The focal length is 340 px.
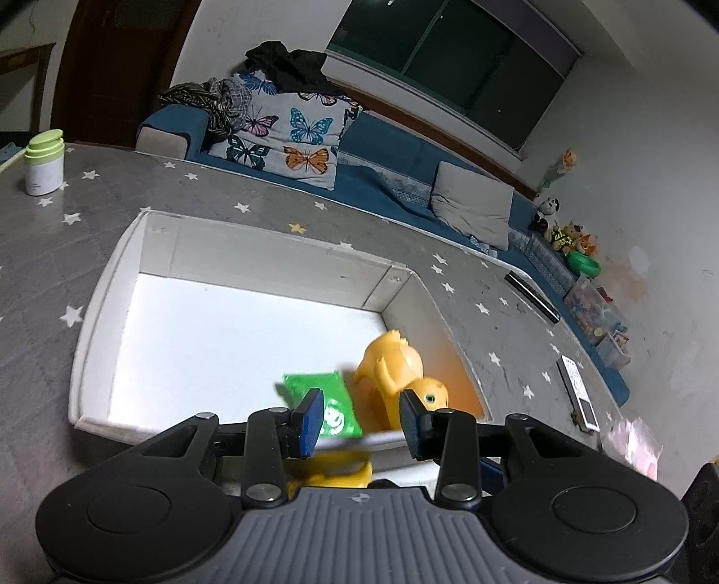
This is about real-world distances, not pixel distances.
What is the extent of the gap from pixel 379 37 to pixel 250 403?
8.718ft

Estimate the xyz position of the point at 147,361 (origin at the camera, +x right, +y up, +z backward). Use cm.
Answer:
(-15.9, -3.3, -21.0)

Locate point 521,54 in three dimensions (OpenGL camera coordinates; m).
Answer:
(1.377, 2.262, -1.957)

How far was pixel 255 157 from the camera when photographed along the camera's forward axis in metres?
1.29

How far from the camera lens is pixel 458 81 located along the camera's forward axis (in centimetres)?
216.8

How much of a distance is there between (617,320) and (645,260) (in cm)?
49.6

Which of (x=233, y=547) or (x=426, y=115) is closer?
(x=233, y=547)

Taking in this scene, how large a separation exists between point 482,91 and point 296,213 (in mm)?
2698

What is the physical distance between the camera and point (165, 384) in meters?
0.21

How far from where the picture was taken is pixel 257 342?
27.6 centimetres

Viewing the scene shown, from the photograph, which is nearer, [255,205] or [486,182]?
[255,205]

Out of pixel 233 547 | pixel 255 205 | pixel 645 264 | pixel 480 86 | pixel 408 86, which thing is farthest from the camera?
pixel 480 86

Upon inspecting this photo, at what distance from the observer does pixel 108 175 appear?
0.34m

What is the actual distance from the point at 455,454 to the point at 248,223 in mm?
403

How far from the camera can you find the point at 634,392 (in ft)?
5.00

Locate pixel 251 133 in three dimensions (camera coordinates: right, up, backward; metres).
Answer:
(-0.492, 0.814, -1.266)

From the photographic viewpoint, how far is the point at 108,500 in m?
0.04

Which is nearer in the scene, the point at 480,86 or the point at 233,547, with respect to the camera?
the point at 233,547

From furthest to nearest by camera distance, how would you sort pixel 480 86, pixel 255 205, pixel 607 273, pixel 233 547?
pixel 480 86 → pixel 607 273 → pixel 255 205 → pixel 233 547

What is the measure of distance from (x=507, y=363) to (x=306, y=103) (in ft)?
4.68

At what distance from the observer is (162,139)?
0.86 metres

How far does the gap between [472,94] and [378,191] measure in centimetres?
155.7

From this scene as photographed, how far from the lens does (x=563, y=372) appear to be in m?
0.50
